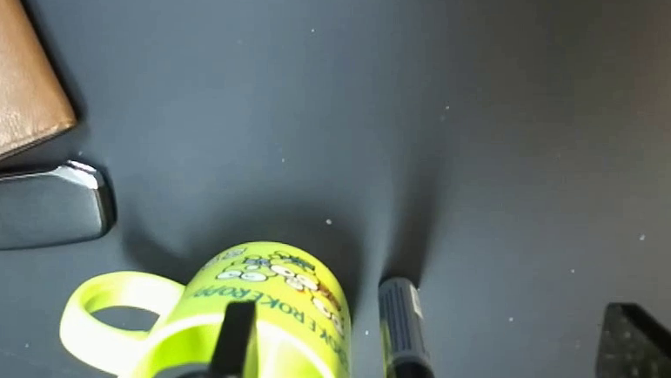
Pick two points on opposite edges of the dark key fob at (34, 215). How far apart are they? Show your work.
True size ≈ 3.5 cm
Edges: (26, 173), (41, 246)
Size in the image = √((41 − 26)² + (246 − 173)²) = 75 px
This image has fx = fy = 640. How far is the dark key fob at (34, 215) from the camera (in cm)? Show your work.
Distance from the camera = focal length × true size ÷ size in the image = 640 × 3.5 ÷ 75 = 29.9 cm
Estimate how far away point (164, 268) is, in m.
0.32
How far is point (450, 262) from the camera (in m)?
0.30
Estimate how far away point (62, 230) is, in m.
0.30
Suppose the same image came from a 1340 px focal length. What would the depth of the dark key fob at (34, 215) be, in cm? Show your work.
Distance from the camera = focal length × true size ÷ size in the image = 1340 × 3.5 ÷ 75 = 62.5 cm
